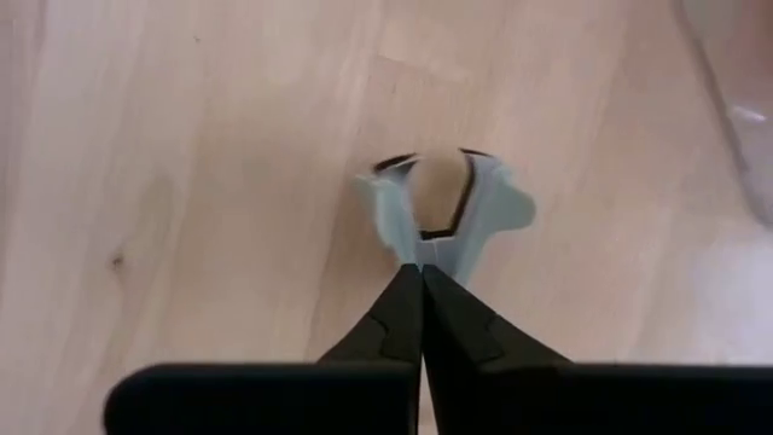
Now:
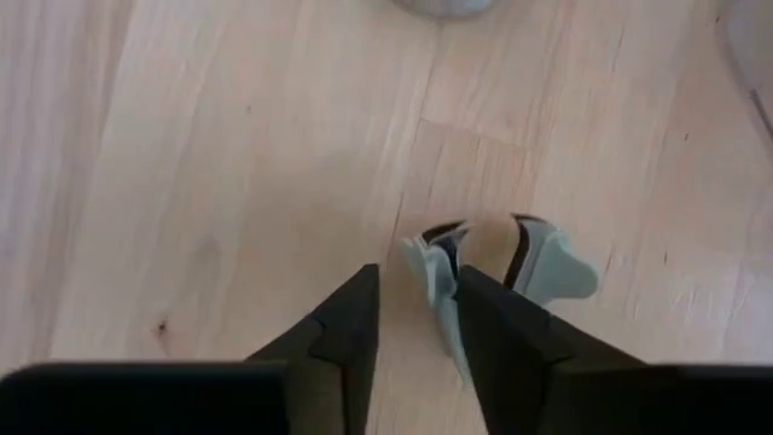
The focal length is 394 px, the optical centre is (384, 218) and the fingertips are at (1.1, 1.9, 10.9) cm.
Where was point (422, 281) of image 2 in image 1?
[373, 215]
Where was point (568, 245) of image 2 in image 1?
[512, 179]
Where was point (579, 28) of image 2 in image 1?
out of view
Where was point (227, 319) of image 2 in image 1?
[184, 253]
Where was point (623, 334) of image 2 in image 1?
[561, 262]
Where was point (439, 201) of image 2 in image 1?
[391, 135]
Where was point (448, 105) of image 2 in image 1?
[404, 41]
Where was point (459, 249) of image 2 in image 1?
[409, 179]
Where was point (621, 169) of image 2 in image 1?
[569, 109]
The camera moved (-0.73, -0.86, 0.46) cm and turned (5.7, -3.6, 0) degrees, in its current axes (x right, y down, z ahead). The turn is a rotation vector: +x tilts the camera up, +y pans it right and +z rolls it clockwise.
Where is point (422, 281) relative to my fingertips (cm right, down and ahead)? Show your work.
In image 1: (373, 215)
Lens distortion: small
Corrected for the turn = (373, 215) rotated by (-5.7, 3.6, 0) degrees = (398, 254)
Parallax in y = 254 - 281 = -27 px
Pixels from centre = 254 - 218 = 36 px
Depth = (focal length · move down - pixels from centre · move ahead) / parallax = (394 · (-0.86) - 36 · 0.46) / (-27) = (-338.84 - 16.56) / (-27) = -355.4 / (-27) = 13.2 cm
Right of the camera = (x - centre x) · depth / focal length = (422 - 384) · 13.2 / 394 = 1.3 cm
Down from the camera = (y - centre y) · depth / focal length = (281 - 218) · 13.2 / 394 = 2.1 cm
From the fingertips = (right, down, depth) - fingertips = (1.3, 2.1, 13.2) - (1.1, 1.9, 10.9) = (0.2, 0.2, 2.3) cm
Between the fingers? no
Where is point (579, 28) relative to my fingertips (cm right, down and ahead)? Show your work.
In image 1: out of view, so can't triangulate
Depth ≈ 14.8 cm
Right of the camera = (x - centre x) · depth / focal length = (579 - 384) · 14.8 / 394 = 7.3 cm
Down from the camera = (y - centre y) · depth / focal length = (28 - 218) · 14.8 / 394 = -7.1 cm
From the fingertips = (right, down, depth) - fingertips = (7.3, -7.1, 14.8) - (1.1, 1.9, 10.9) = (6.2, -9.0, 3.9) cm
Between the fingers? no
